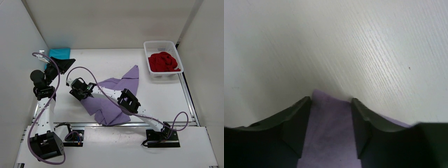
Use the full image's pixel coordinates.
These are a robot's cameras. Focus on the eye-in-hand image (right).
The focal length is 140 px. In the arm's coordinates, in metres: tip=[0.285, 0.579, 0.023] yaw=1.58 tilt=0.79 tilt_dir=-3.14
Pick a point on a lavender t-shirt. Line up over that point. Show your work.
Lavender t-shirt: pixel (329, 129)
Spot straight below the gripper: (330, 101)
Error right in the image ~ -0.001 m
Error up in the image ~ -0.033 m
Image right, in the arm's axes = (cos(yaw), sin(yaw)) = (cos(1.58), sin(1.58)) = (-0.009, 1.000)
Image up, in the arm's axes = (-sin(yaw), cos(yaw)) = (-1.000, -0.009)
Move = error right * image right + error up * image up = -0.001 * (-0.009, 1.000) + (-0.033) * (-1.000, -0.009) = (0.033, -0.001) m
Goal = tip + move = (0.285, 0.579) + (0.033, -0.001) = (0.318, 0.578) m
Distance to move = sqrt(0.033**2 + (-0.001)**2) = 0.033 m
Already lined up (within 0.02 m)? 0.033 >= 0.02, so no
